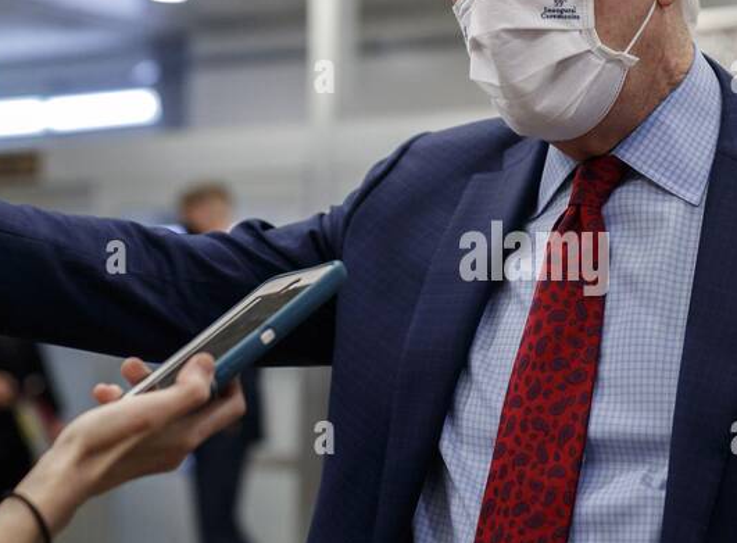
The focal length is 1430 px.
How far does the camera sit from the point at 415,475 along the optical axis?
5.00ft

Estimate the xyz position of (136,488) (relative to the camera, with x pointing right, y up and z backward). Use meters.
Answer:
(-1.25, -1.18, -7.95)

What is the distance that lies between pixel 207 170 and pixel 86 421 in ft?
21.4

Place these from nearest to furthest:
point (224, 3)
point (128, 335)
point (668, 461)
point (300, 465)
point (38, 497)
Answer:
1. point (38, 497)
2. point (668, 461)
3. point (128, 335)
4. point (300, 465)
5. point (224, 3)

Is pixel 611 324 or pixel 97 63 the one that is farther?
pixel 97 63

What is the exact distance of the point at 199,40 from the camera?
31.4 ft

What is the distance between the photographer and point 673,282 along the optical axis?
1.53 m

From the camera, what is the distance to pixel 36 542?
3.67ft

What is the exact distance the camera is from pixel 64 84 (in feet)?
31.5

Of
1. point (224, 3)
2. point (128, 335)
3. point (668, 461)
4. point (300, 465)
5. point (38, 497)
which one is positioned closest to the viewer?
point (38, 497)

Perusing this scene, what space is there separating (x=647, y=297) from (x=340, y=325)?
38 cm

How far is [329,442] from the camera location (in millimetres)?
1697

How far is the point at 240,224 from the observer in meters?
1.86

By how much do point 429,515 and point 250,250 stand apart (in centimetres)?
42

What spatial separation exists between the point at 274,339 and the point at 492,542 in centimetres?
33

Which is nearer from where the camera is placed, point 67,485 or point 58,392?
point 67,485

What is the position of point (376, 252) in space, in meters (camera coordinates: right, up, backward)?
(0.01, 0.02, -1.73)

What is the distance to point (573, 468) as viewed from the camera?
1.45m

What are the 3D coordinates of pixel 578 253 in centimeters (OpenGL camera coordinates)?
(23, 2, -158)

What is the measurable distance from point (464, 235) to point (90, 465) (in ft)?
2.06

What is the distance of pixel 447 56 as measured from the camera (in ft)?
28.6

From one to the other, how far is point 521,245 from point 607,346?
0.19 m

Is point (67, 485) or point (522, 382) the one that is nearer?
point (67, 485)
